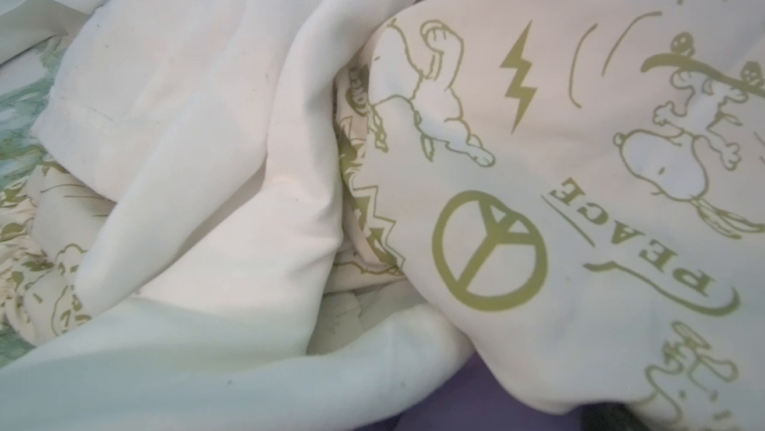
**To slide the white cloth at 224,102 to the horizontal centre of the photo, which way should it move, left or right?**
right

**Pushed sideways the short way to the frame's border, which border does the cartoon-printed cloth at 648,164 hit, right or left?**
right

